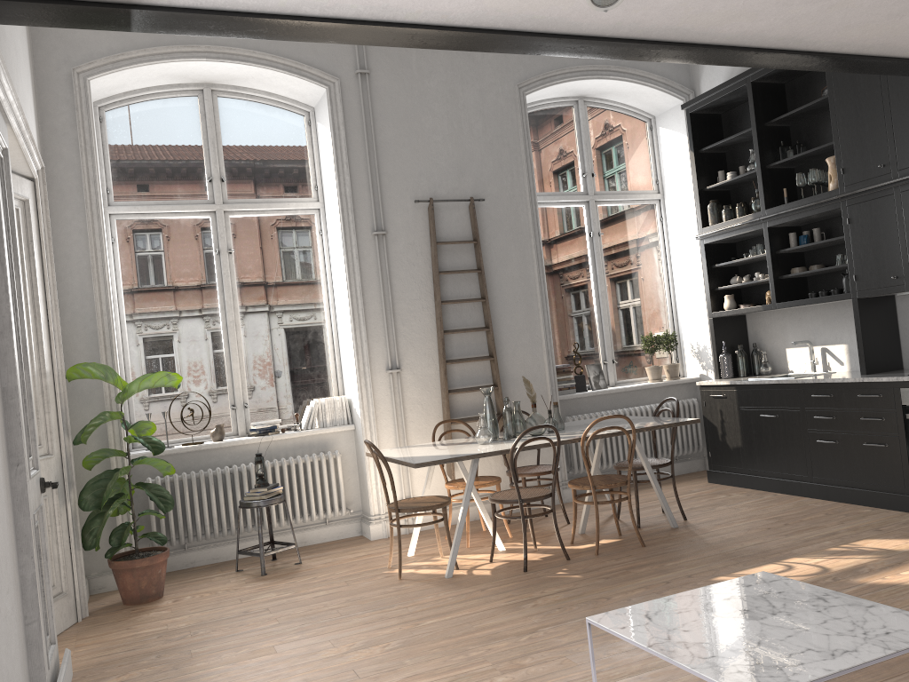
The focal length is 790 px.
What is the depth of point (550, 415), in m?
5.834
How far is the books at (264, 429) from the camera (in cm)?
649.3
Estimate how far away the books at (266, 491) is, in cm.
593.2
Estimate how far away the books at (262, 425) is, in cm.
648.3
